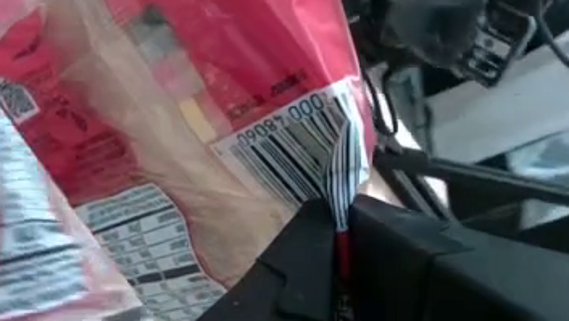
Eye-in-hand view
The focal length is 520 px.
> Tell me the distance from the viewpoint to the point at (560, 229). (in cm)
72.2 cm
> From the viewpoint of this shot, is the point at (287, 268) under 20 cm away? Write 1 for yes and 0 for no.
1
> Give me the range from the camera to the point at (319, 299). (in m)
0.064 m
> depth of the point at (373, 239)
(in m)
0.081 m
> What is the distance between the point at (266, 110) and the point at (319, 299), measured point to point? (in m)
0.048 m
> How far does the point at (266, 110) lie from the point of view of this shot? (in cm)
10.4 cm
